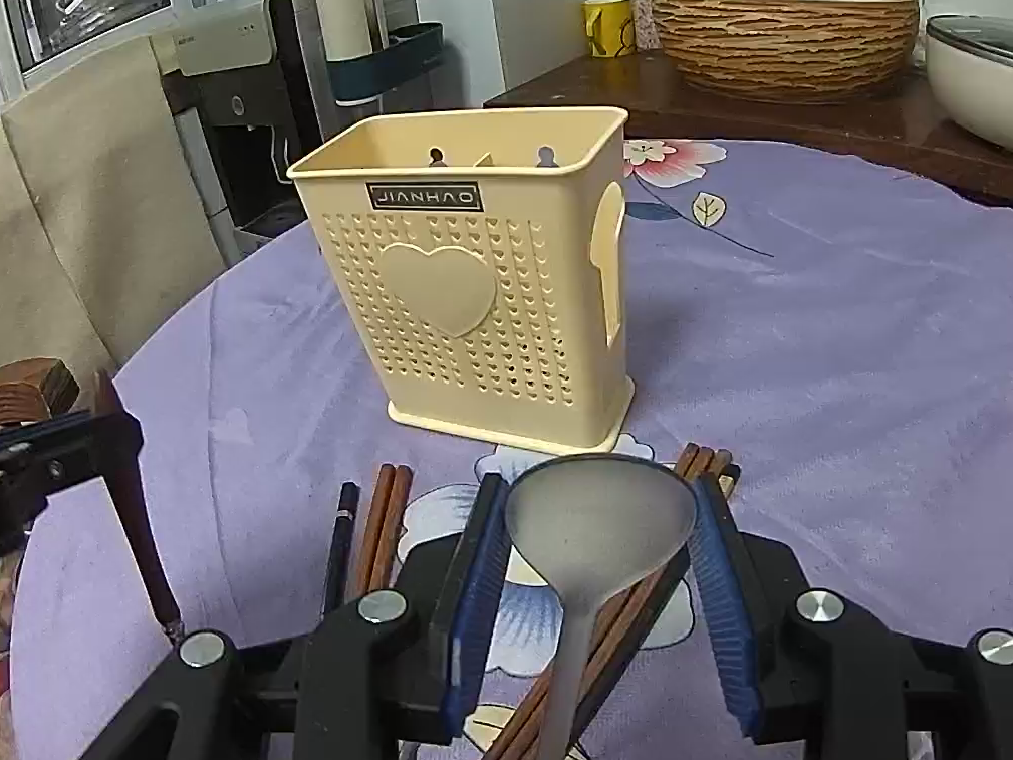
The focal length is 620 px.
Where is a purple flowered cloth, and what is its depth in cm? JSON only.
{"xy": [849, 364], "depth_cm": 32.4}
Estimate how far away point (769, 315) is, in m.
0.374
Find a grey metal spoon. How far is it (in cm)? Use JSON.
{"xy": [598, 516], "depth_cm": 11.0}
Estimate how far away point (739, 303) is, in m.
0.387
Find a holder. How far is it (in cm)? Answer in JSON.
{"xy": [478, 294], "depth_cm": 25.4}
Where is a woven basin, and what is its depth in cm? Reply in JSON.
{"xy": [784, 28], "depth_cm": 63.1}
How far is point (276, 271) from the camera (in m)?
0.486
